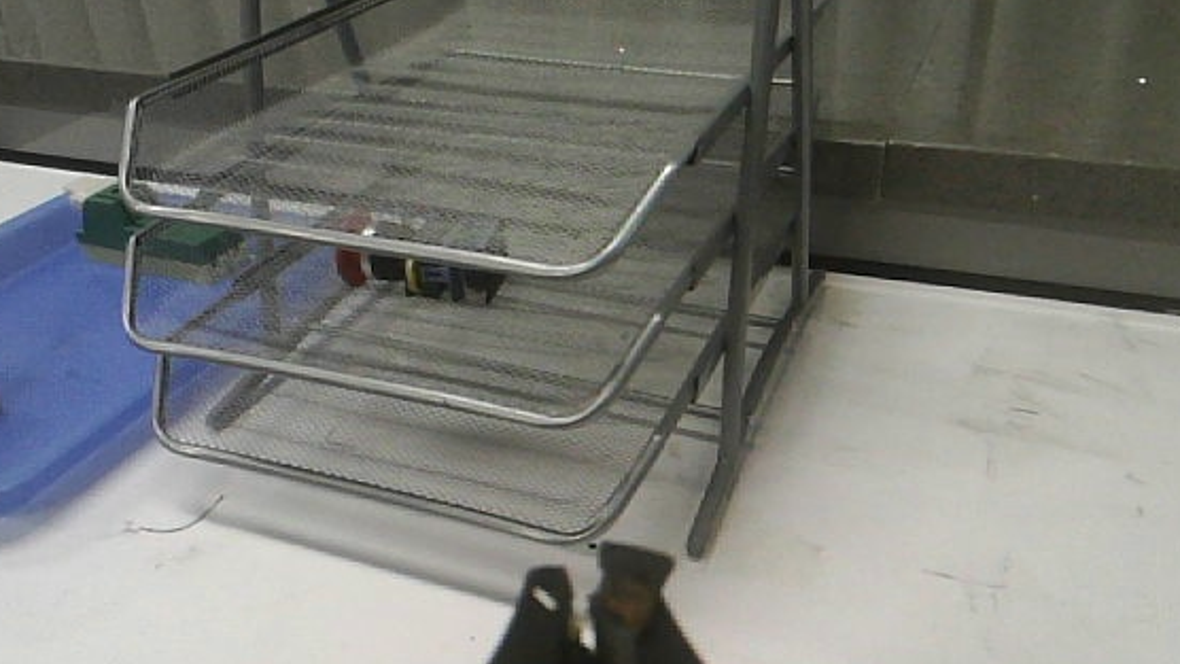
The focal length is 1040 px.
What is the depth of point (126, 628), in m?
0.454
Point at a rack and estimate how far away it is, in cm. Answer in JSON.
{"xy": [497, 136], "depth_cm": 51.6}
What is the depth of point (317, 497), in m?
0.527
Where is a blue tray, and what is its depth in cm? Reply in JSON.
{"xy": [15, 298], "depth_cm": 71.9}
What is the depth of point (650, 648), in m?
0.092
